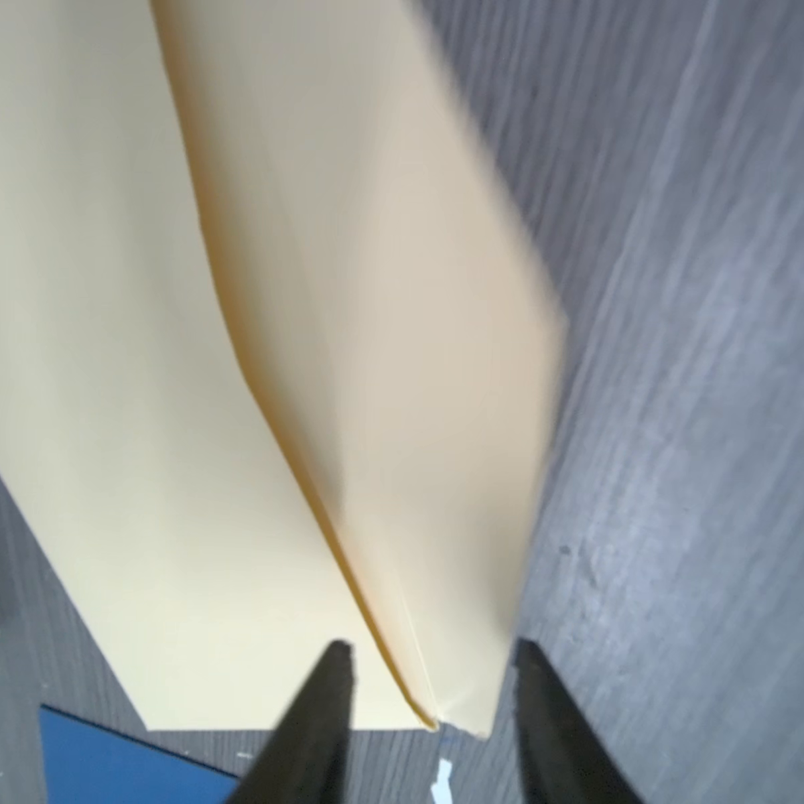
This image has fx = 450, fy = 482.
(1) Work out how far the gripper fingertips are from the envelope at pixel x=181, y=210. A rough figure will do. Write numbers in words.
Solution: one hundred five millimetres
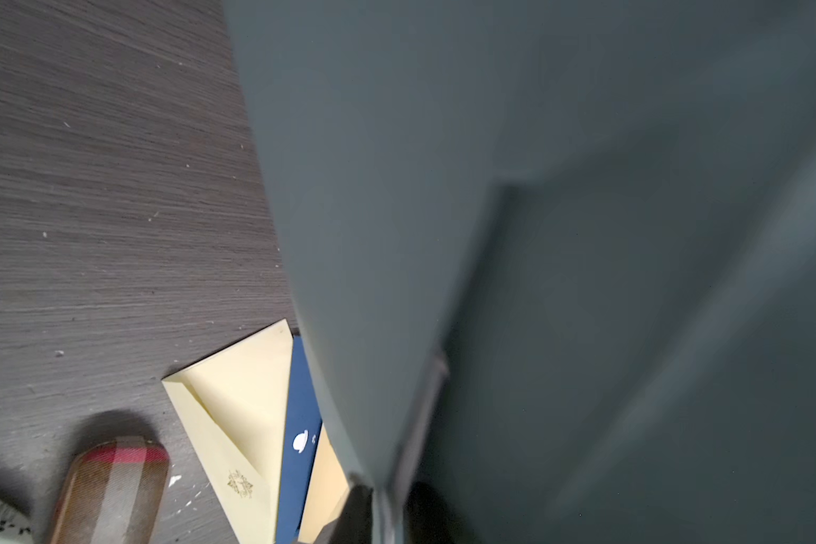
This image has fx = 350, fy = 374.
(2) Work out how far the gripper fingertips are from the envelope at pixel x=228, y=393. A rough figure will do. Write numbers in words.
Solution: two hundred fifty-four millimetres
